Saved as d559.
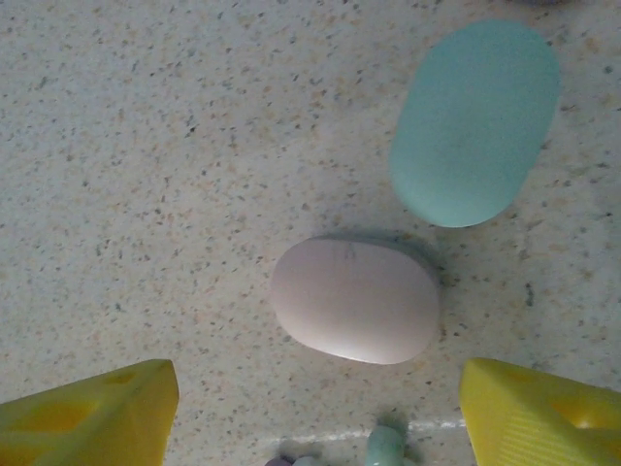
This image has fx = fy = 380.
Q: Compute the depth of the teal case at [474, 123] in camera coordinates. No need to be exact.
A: 106mm
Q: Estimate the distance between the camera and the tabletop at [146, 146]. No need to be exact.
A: 183mm
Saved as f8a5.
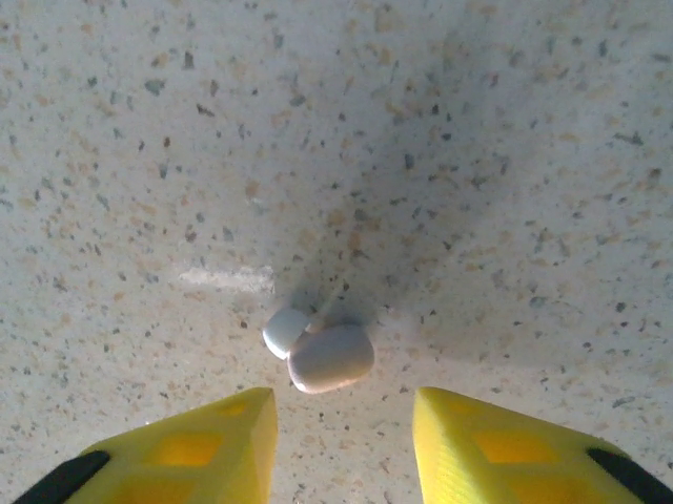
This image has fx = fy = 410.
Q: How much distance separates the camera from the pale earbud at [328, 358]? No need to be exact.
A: 98mm
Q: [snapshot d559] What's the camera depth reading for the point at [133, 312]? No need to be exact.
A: 197mm
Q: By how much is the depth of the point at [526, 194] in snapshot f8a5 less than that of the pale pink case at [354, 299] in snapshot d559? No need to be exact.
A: 44mm
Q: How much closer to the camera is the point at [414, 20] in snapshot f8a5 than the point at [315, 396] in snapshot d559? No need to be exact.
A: 87mm
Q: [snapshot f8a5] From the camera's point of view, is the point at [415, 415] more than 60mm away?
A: yep
